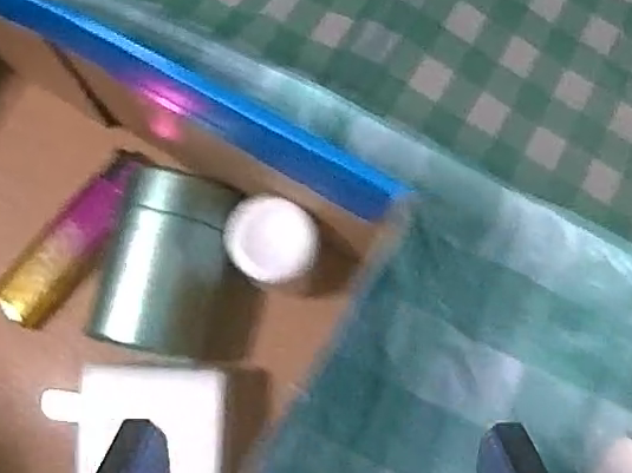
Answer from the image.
**Question:** So the gripper opens to 8.4 cm. Is the metal tin at pixel column 163, row 278 narrow enough for it?
**Answer:** Yes

**Question:** Toward which side of the image, left or right, must the metal tin at pixel column 163, row 278 move to be horizontally centred?
**Answer:** Right

